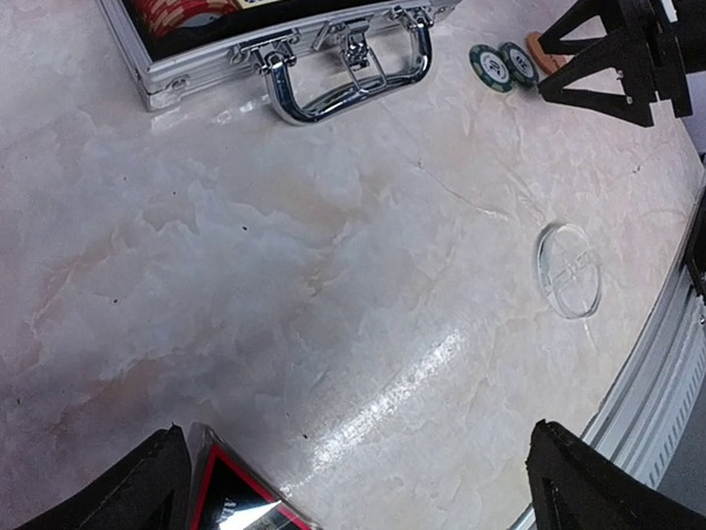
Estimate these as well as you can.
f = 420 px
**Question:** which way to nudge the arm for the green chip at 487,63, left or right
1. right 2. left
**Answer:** 1. right

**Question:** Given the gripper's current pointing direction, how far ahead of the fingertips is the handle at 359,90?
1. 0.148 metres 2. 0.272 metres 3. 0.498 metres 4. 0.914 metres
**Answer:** 1. 0.148 metres

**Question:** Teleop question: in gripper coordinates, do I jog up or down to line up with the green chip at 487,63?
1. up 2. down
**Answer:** 1. up

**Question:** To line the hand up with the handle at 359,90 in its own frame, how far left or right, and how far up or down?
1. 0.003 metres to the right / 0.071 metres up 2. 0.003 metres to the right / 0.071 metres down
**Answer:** 1. 0.003 metres to the right / 0.071 metres up

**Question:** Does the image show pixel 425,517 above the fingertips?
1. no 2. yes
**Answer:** 1. no

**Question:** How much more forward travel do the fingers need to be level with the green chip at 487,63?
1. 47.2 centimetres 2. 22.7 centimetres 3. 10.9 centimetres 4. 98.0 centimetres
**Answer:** 2. 22.7 centimetres

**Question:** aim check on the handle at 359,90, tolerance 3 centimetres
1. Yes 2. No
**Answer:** 2. No

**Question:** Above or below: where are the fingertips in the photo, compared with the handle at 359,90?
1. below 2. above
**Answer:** 1. below

